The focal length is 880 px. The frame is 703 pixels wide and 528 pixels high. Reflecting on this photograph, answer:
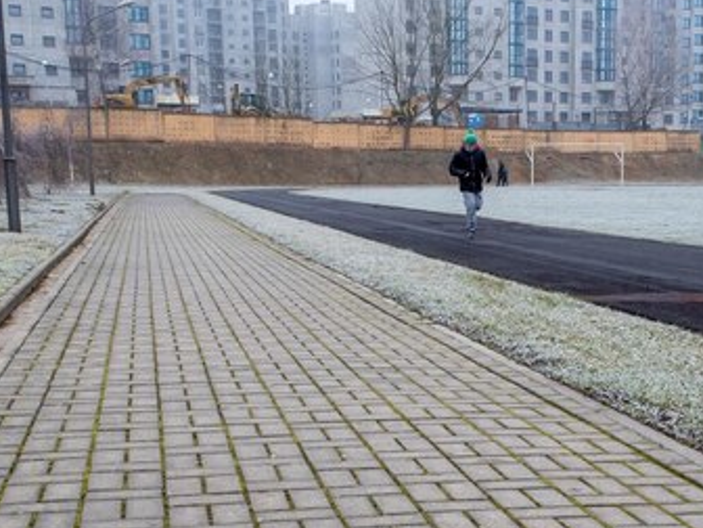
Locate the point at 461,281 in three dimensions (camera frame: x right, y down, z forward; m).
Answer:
(1.39, 0.22, 11.07)

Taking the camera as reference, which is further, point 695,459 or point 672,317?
point 672,317

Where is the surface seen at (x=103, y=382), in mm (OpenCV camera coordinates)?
(-1740, 831, 6240)

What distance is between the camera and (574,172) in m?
67.6

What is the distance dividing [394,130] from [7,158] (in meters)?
50.0

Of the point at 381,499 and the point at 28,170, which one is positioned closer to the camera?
the point at 381,499

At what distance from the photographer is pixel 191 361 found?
691 centimetres

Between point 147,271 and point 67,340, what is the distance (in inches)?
201

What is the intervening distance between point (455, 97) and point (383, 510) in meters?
70.2

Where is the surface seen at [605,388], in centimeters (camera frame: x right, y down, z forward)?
(171, 84, 587)

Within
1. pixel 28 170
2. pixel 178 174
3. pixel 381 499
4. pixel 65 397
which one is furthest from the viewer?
pixel 178 174

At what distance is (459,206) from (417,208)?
2209 mm

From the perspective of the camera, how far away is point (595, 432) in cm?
502

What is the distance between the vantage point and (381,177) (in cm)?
6194

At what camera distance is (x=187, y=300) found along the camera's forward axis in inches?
395

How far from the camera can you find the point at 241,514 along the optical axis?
3.83 metres

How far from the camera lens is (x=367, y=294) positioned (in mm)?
10364

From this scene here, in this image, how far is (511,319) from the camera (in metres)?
8.35

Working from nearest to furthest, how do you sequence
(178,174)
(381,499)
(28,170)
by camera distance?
(381,499) → (28,170) → (178,174)

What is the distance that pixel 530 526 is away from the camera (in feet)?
12.1

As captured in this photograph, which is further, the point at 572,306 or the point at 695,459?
the point at 572,306

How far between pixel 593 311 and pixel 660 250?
7.14 metres

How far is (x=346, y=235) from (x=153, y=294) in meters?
8.07
